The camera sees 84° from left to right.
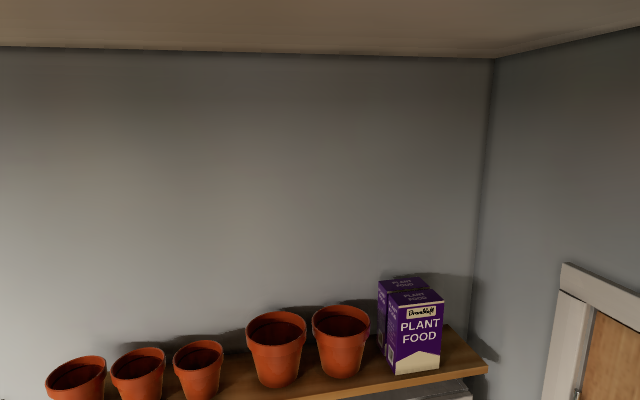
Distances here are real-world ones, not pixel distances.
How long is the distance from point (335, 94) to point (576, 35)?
405 mm

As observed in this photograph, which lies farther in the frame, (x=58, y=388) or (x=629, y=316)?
(x=58, y=388)

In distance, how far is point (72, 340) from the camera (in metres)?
0.72

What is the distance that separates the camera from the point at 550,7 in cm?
40.1

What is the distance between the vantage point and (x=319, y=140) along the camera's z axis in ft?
2.40

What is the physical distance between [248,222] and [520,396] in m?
0.69

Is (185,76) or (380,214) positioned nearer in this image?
(185,76)

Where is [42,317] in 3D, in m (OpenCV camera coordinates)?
(-0.547, 0.232, 0.698)

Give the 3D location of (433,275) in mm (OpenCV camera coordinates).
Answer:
(278, 185, 866)

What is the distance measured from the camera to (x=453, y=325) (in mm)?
914

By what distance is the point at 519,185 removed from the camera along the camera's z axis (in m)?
0.72

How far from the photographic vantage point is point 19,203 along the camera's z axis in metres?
0.64

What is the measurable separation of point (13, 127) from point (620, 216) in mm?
998

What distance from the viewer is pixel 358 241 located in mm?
803

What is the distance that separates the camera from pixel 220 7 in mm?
389

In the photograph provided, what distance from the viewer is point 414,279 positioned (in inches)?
31.52

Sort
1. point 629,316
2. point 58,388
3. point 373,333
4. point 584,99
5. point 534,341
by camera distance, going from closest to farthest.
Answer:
point 629,316 → point 584,99 → point 58,388 → point 534,341 → point 373,333

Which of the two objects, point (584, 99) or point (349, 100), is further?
point (349, 100)

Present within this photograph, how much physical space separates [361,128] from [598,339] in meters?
0.55

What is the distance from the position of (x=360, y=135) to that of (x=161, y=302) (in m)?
0.55

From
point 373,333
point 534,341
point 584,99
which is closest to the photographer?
point 584,99

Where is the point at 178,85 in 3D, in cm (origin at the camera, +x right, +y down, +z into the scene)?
(-26.2, -21.2, 65.4)

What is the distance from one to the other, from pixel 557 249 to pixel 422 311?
0.886 ft
